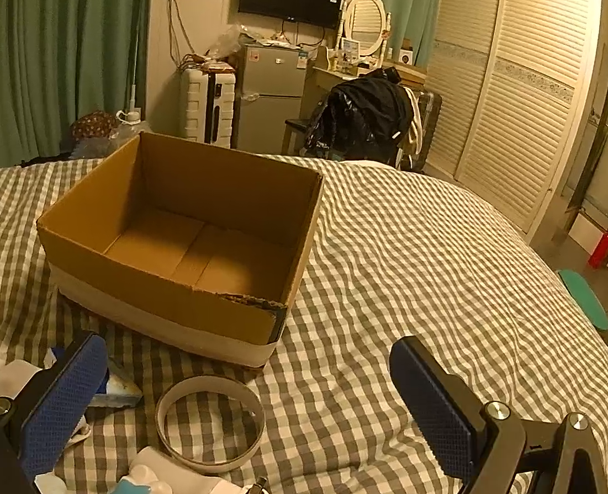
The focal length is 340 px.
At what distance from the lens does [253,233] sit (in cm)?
42.2

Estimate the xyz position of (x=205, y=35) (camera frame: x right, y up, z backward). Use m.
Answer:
(-0.585, 1.373, -1.817)

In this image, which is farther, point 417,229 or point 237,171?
point 417,229

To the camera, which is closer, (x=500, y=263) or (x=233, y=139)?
(x=500, y=263)

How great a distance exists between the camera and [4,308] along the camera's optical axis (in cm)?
24.4

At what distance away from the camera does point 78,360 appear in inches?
2.90

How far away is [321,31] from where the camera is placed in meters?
2.11

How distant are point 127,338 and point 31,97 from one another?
2.16 metres

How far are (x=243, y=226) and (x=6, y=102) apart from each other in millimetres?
2104

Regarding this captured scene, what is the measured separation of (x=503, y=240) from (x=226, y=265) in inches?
22.03

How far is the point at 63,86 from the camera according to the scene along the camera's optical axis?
5.093 feet

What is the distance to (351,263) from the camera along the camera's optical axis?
0.44m

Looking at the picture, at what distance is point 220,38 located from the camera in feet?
6.14

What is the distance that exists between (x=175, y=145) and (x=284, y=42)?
1.95m

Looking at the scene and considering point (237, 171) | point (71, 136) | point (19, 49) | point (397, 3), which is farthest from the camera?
point (397, 3)

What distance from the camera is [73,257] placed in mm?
229

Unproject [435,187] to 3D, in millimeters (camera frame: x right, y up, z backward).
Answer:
(307, 133, -737)

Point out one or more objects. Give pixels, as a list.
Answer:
- grey tape ring (212, 424)
